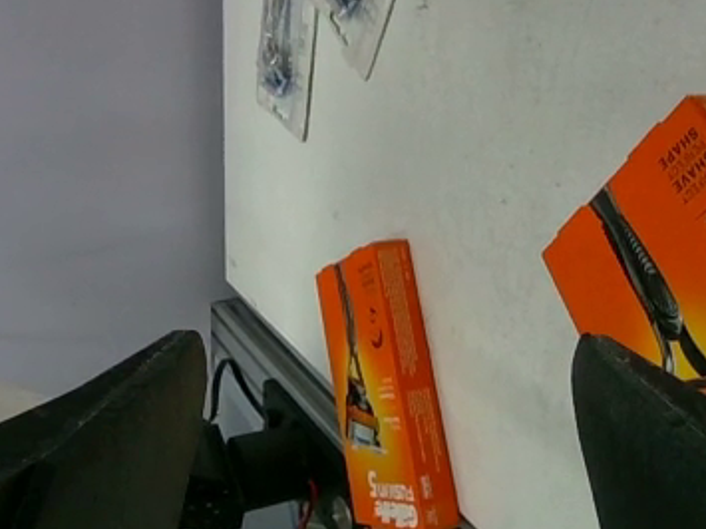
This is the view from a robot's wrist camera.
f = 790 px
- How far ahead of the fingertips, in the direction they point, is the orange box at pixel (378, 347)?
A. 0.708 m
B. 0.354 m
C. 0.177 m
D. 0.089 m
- C
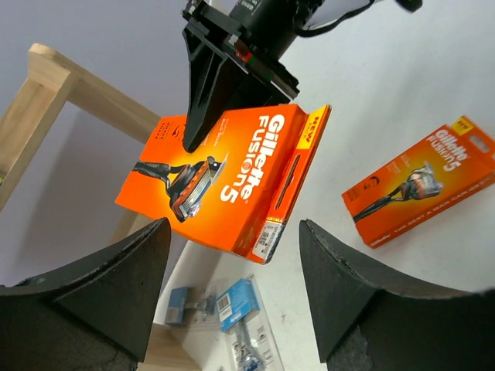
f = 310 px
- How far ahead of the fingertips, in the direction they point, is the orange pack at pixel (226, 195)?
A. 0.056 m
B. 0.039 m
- B
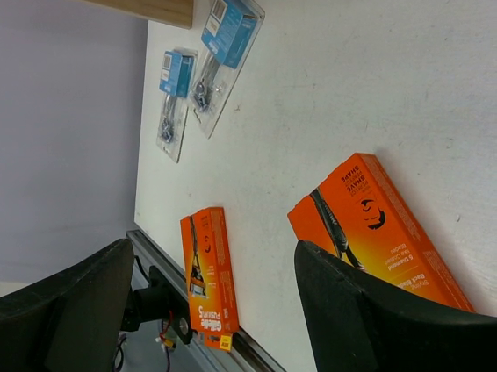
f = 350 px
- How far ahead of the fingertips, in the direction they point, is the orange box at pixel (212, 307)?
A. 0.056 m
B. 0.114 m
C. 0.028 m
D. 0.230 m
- B
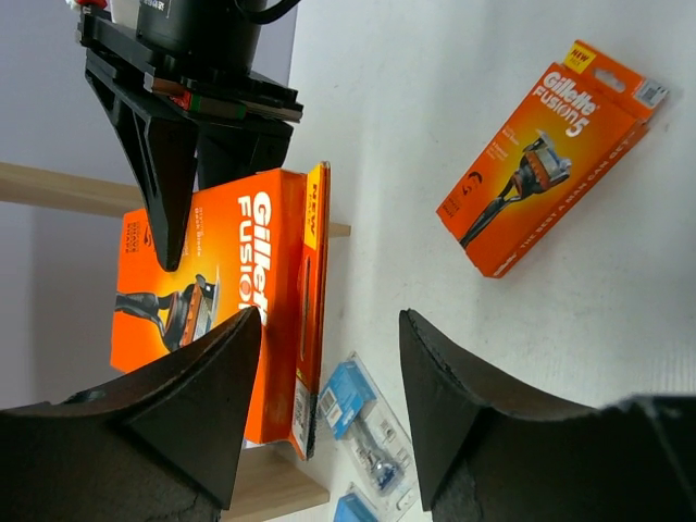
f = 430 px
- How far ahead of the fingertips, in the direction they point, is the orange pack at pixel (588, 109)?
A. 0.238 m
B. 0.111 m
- A
